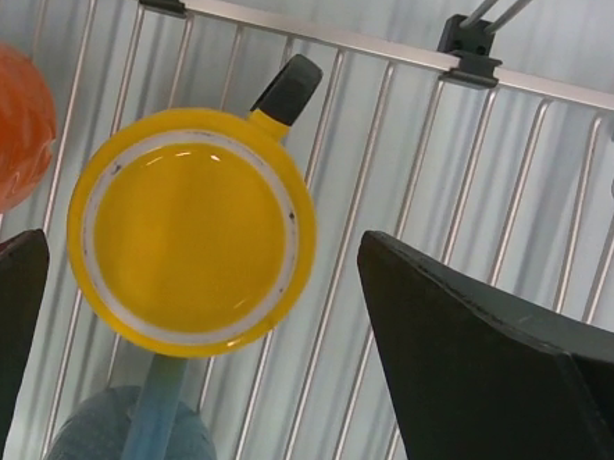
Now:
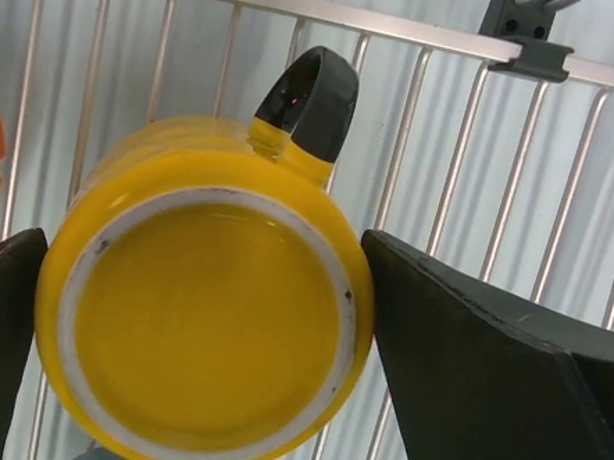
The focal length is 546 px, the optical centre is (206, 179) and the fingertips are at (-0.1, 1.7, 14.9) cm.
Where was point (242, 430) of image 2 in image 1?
[213, 317]
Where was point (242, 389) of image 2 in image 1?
[213, 286]
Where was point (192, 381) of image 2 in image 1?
[177, 277]
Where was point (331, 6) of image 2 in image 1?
[314, 26]
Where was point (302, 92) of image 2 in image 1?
[275, 82]
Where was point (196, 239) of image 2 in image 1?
[182, 168]
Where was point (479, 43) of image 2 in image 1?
[427, 55]
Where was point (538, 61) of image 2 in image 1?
[474, 70]
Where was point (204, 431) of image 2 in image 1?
[185, 316]
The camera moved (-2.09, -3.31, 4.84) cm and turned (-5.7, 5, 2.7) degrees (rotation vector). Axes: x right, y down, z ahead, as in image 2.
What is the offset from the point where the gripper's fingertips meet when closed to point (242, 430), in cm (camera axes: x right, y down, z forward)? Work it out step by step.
In image 1: (213, 317)
Lens distortion: small
Corrected for the turn = (213, 317) rotated by (5.7, -5, -2.7) degrees = (171, 261)
Shift in y = 261 − 430 = -169 px
Pixels from centre = 261 − 179 = 82 px
Depth = (focal length × move down − pixels from centre × move ahead) / shift = (546 × (-3.31) − 82 × 4.84) / (-169) = (-1807.26 − 396.88) / (-169) = -2204.14 / (-169) = 13.0 cm
Right of the camera = (x − centre x) × depth / focal length = (242 − 206) × 13.0 / 546 = 0.9 cm
Down from the camera = (y − centre y) × depth / focal length = (430 − 179) × 13.0 / 546 = 6.0 cm
Offset = (right, down, depth) − fingertips = (0.9, 6.0, 13.0) − (-0.1, 1.7, 14.9) = (1.0, 4.3, -1.9) cm
Between the fingers? maybe
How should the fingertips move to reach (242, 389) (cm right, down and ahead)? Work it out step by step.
In image 1: (213, 286)
Lens distortion: small
Corrected for the turn = (213, 286) rotated by (5.7, -5, -2.7) degrees = (169, 231)
Shift in y = 231 − 389 = -158 px
Pixels from centre = 231 − 179 = 52 px
Depth = (focal length × move down − pixels from centre × move ahead) / shift = (546 × (-3.31) − 52 × 4.84) / (-158) = (-1807.26 − 251.68) / (-158) = -2058.94 / (-158) = 13.0 cm
Right of the camera = (x − centre x) × depth / focal length = (242 − 206) × 13.0 / 546 = 0.9 cm
Down from the camera = (y − centre y) × depth / focal length = (389 − 179) × 13.0 / 546 = 5.0 cm
Offset = (right, down, depth) − fingertips = (0.9, 5.0, 13.0) − (-0.1, 1.7, 14.9) = (1.0, 3.3, -1.9) cm
Between the fingers? maybe
